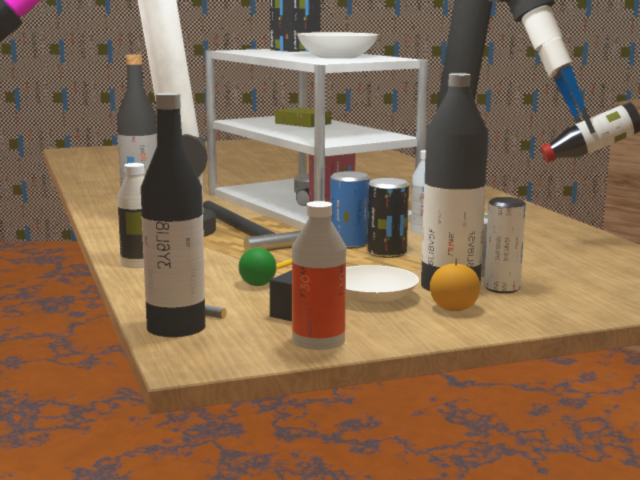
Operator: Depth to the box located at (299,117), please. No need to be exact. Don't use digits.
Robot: One hundred eighty-nine centimetres.
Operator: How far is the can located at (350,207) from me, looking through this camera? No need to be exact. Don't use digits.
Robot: One hundred fifty-seven centimetres.
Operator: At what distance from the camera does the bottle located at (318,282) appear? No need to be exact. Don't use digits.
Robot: One hundred twelve centimetres.
